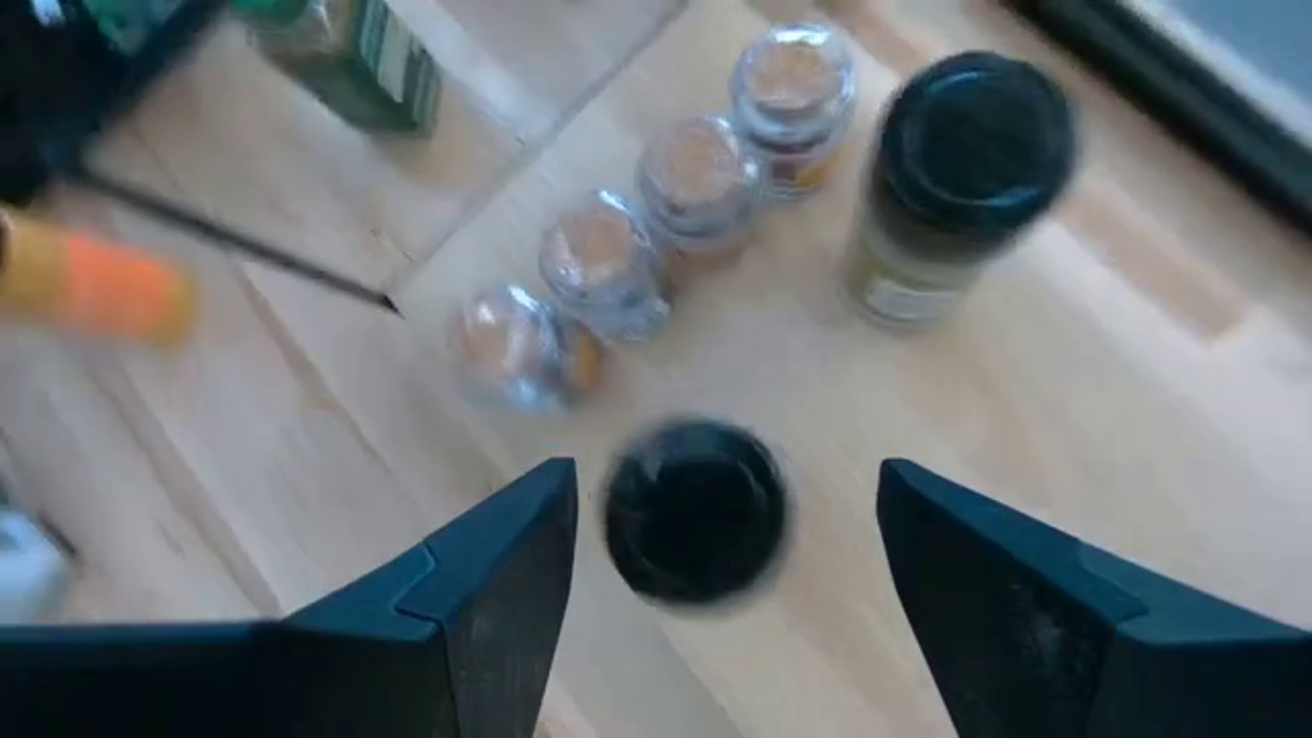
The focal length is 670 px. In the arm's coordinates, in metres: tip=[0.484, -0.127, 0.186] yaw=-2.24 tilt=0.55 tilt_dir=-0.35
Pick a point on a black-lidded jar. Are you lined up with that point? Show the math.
Black-lidded jar: at (972, 160)
Going straight down, the gripper lands at: (747, 482)
Gap right in the image ≈ 0.049 m
Gap up in the image ≈ 0.070 m
Image right, in the arm's axes = (cos(yaw), sin(yaw)) = (cos(-2.24), sin(-2.24)) = (-0.620, -0.784)
Image up, in the arm's axes = (-sin(yaw), cos(yaw)) = (0.784, -0.620)
Move = gap right × image right + gap up × image up = 0.049 × (-0.620, -0.784) + 0.070 × (0.784, -0.620) = (0.025, -0.082) m
Goal = tip + move = (0.484, -0.127) + (0.025, -0.082) = (0.509, -0.209) m
Length of the move = √(0.025² + (-0.082)²) = 0.086 m
Lined up (within 0.02 m)? 0.086 ≥ 0.02, so no
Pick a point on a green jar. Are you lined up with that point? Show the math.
Green jar: at (343, 48)
Going straight down, the gripper lands at: (747, 482)
Gap right in the image ≈ -0.171 m
Gap up in the image ≈ 0.178 m
Image right, in the arm's axes = (cos(yaw), sin(yaw)) = (cos(-2.24), sin(-2.24)) = (-0.620, -0.784)
Image up, in the arm's axes = (-sin(yaw), cos(yaw)) = (0.784, -0.620)
Move = gap right × image right + gap up × image up = -0.171 × (-0.620, -0.784) + 0.178 × (0.784, -0.620) = (0.246, 0.024) m
Goal = tip + move = (0.484, -0.127) + (0.246, 0.024) = (0.730, -0.103) m
Length of the move = √(0.246² + 0.024²) = 0.247 m
Lined up (within 0.02 m)? 0.247 ≥ 0.02, so no
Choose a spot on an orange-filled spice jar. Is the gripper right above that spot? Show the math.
Orange-filled spice jar: at (85, 283)
Going straight down, the gripper lands at: (747, 482)
Gap right in the image ≈ -0.308 m
Gap up in the image ≈ 0.088 m
Image right, in the arm's axes = (cos(yaw), sin(yaw)) = (cos(-2.24), sin(-2.24)) = (-0.620, -0.784)
Image up, in the arm's axes = (-sin(yaw), cos(yaw)) = (0.784, -0.620)
Move = gap right × image right + gap up × image up = -0.308 × (-0.620, -0.784) + 0.088 × (0.784, -0.620) = (0.260, 0.187) m
Goal = tip + move = (0.484, -0.127) + (0.260, 0.187) = (0.744, 0.060) m
Length of the move = √(0.260² + 0.187²) = 0.320 m
Lined up (within 0.02 m)? 0.320 ≥ 0.02, so no
